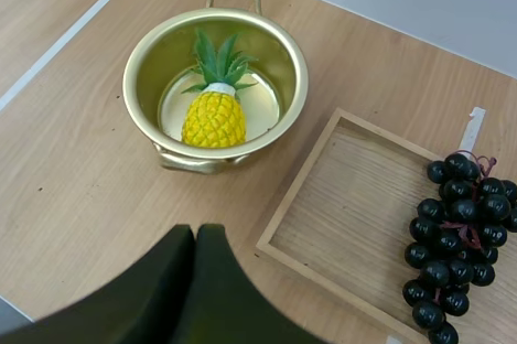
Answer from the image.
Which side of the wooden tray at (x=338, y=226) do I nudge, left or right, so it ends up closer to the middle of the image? right
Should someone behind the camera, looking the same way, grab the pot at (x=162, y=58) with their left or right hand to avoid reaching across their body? left
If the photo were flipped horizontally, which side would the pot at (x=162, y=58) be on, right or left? right
